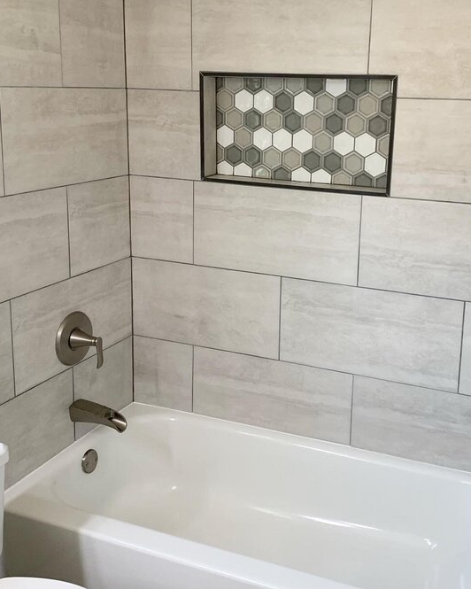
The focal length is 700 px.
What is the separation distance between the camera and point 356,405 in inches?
97.8

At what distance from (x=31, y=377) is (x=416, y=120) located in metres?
1.48

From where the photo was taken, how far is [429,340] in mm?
2296

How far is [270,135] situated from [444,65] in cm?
67

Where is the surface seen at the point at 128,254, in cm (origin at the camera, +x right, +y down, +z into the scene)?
(-41, -16, 272)

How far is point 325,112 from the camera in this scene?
2337 mm

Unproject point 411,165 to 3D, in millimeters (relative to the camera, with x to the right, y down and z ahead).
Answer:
(561, -413, 2173)

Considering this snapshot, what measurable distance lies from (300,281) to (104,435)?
36.3 inches

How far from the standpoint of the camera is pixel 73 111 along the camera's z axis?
7.55 ft

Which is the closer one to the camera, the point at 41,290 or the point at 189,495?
the point at 41,290

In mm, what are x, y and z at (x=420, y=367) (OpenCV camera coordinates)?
(623, 244, 2339)

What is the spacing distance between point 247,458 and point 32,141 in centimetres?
138

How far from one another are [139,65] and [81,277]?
0.79 m

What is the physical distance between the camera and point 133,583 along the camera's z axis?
6.82 feet

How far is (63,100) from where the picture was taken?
225 centimetres

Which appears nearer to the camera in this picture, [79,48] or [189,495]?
[79,48]

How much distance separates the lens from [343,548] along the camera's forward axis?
245 centimetres

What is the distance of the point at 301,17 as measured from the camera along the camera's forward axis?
2.20m

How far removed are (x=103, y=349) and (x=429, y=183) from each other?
52.3 inches

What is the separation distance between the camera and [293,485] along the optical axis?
2615 mm
